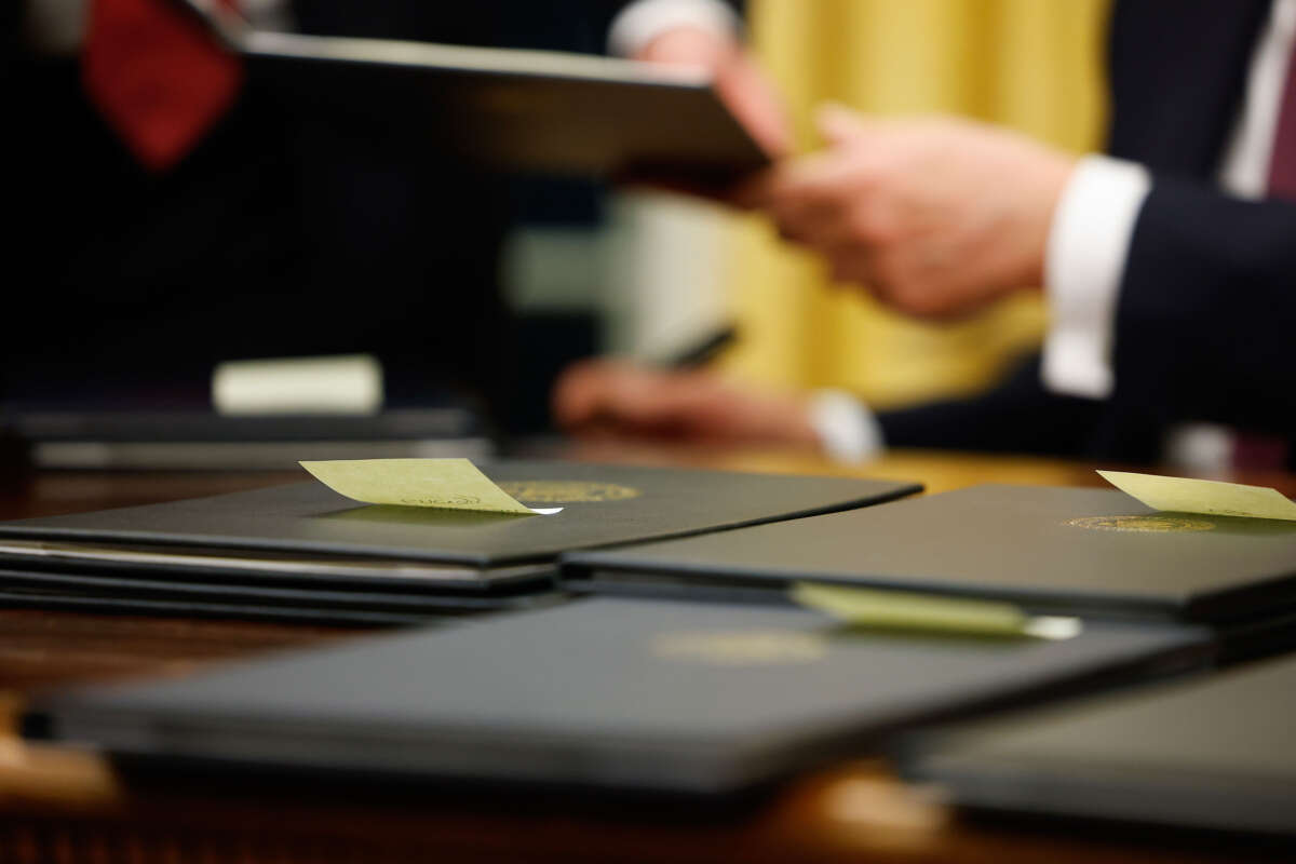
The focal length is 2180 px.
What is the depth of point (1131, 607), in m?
0.496
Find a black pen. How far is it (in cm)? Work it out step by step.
Pixel: (701, 350)
Endpoints: (663, 367), (737, 332)
Size in pixels = sqrt((737 - 663)^2 + (367 - 332)^2) = 82 px
Physical size: about 4.8 cm
Distance = focal length * physical size / size in pixels = 2180 * 4.8 / 82 = 127.6 cm
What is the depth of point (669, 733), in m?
0.432
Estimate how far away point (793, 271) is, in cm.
176.0
